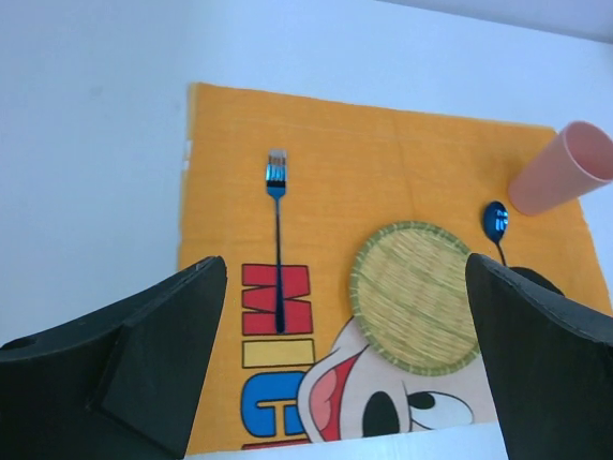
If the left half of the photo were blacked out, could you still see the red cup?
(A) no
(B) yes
B
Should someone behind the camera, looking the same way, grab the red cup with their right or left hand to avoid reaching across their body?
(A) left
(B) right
B
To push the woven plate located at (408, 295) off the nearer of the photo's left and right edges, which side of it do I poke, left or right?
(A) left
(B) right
A
